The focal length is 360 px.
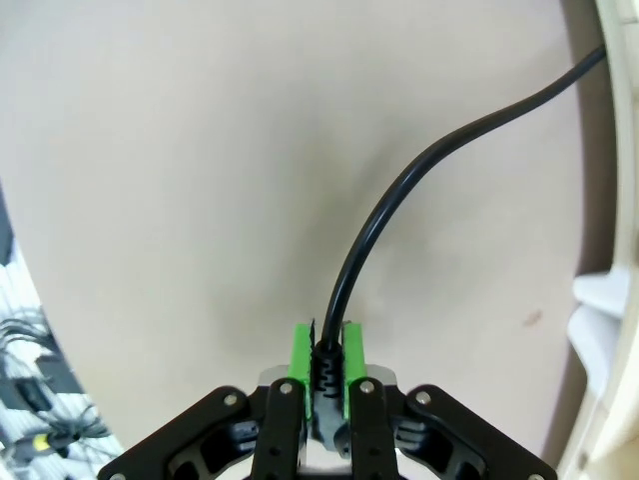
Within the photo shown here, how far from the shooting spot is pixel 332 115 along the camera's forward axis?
0.181 m

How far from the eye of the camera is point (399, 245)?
20.5 cm

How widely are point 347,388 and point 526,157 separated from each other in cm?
16.9

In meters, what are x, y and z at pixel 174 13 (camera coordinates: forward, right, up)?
(0.160, -0.081, 0.130)

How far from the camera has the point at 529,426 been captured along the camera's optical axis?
26.1cm

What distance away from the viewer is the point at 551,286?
0.705 ft

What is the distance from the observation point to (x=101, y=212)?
19.6 cm

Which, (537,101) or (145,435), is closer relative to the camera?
(537,101)

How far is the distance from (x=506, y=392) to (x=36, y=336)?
1.789 feet

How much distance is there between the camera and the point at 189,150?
0.610 ft

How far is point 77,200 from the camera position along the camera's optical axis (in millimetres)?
193

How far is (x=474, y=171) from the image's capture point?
19.0 cm

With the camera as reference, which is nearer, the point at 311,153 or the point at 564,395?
the point at 311,153

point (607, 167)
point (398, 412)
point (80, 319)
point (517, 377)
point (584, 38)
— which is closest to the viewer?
point (398, 412)

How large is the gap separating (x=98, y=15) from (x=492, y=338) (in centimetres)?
33.2

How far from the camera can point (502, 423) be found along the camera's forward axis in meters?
0.258

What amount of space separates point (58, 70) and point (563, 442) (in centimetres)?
53.2

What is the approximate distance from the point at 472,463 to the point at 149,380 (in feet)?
0.772

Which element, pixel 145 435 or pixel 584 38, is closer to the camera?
pixel 584 38

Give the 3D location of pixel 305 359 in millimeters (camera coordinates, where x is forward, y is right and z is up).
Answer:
(119, -5, -38)

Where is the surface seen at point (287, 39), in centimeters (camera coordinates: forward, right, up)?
(16.7, -1.7, 10.9)

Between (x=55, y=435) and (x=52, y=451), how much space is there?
46 mm

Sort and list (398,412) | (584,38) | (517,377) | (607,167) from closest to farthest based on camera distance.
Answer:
(398,412)
(584,38)
(607,167)
(517,377)
